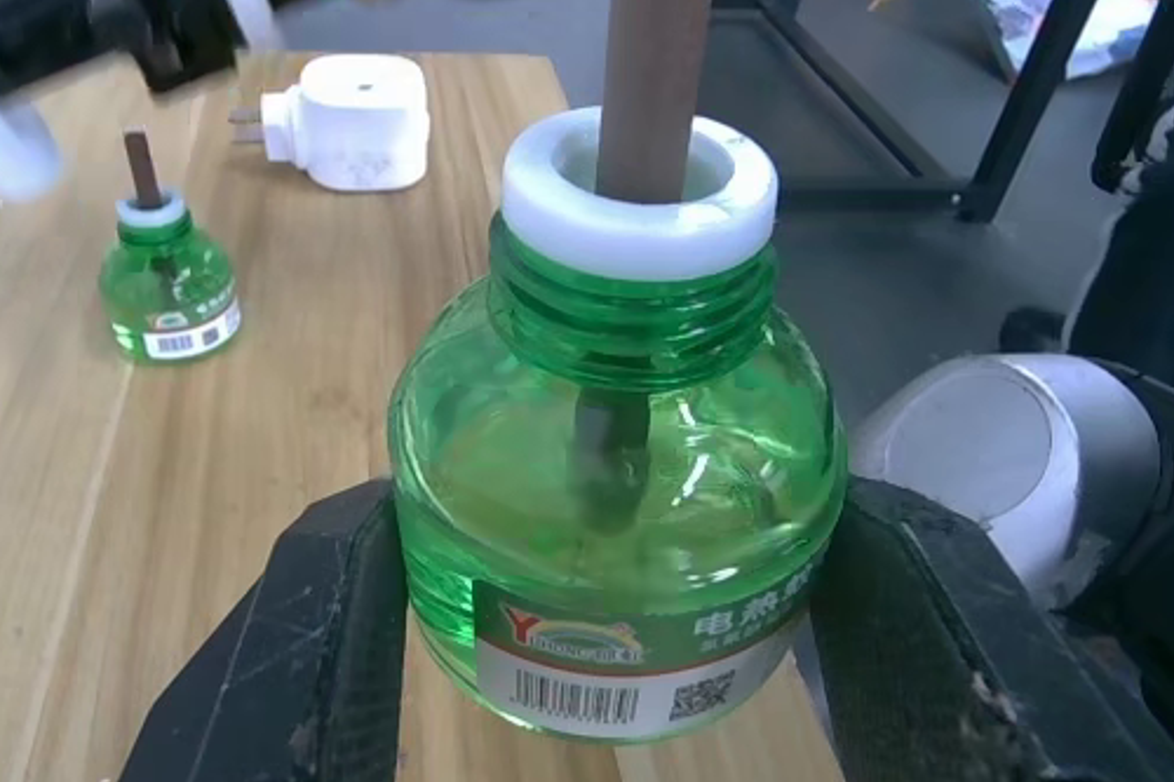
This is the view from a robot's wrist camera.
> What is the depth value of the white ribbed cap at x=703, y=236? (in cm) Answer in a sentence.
The white ribbed cap at x=703, y=236 has a depth from the camera of 6.7 cm.
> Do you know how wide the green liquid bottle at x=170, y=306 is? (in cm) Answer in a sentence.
The green liquid bottle at x=170, y=306 has a width of 4.1 cm.
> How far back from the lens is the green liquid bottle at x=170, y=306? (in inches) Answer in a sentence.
The range from the camera to the green liquid bottle at x=170, y=306 is 11.8 in.
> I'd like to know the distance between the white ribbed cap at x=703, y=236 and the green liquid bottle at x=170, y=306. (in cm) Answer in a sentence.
Going straight from the white ribbed cap at x=703, y=236 to the green liquid bottle at x=170, y=306 covers 26.4 cm.
